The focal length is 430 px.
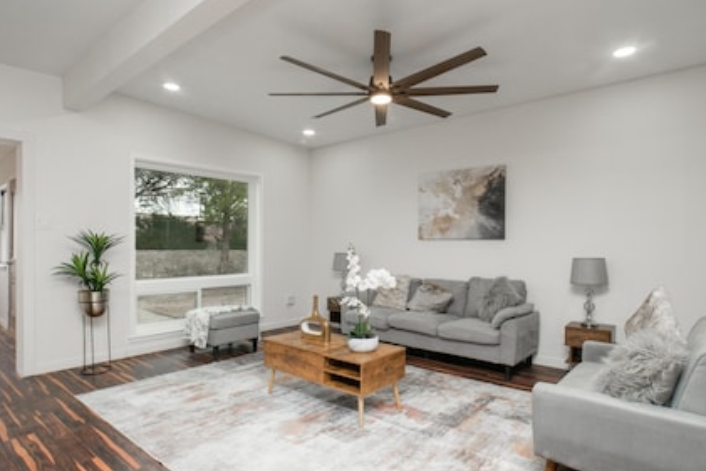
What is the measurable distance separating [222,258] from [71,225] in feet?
6.67

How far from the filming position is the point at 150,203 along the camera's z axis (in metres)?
5.41

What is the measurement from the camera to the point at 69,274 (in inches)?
175

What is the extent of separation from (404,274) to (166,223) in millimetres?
3229

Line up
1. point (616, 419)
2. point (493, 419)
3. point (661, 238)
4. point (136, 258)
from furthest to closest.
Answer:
point (136, 258), point (661, 238), point (493, 419), point (616, 419)

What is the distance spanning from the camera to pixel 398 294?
5522 mm

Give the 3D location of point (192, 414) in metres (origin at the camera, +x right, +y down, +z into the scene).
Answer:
(-1.22, 1.37, 3.23)

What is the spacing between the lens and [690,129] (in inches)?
155

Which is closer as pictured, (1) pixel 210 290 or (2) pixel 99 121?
(2) pixel 99 121

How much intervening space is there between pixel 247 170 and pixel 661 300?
515 cm

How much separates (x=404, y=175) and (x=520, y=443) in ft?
12.8

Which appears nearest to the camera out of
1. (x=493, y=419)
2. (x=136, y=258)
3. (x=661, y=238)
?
(x=493, y=419)

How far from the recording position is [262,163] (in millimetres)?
6471

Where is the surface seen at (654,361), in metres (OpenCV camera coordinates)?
(1.46, 0.61, 2.05)

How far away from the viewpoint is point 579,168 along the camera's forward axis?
4549mm

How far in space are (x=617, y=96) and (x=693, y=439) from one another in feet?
11.8

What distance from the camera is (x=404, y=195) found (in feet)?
19.7

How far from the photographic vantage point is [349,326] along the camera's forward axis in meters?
5.26

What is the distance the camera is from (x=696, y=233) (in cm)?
389

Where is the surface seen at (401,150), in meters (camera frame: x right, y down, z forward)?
(0.68, -1.19, 6.02)

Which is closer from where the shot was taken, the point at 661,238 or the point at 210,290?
the point at 661,238

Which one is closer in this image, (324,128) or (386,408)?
(386,408)

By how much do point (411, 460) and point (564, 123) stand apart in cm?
382
